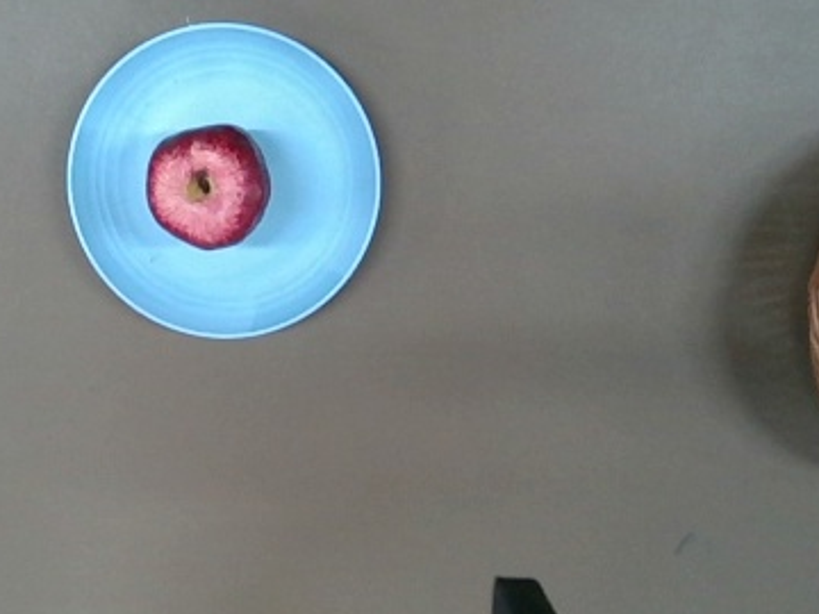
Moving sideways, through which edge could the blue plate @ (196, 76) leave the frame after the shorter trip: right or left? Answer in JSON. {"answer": "left"}
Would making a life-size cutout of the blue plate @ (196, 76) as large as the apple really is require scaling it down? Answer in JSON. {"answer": "yes"}
